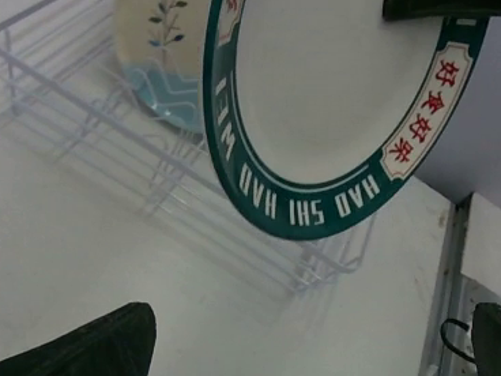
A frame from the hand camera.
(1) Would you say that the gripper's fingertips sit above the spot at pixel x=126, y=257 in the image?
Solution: nope
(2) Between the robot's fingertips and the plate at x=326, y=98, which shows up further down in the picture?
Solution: the robot's fingertips
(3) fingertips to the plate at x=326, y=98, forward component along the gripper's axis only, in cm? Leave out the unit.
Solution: 14.4
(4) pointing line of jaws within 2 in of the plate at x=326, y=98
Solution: yep
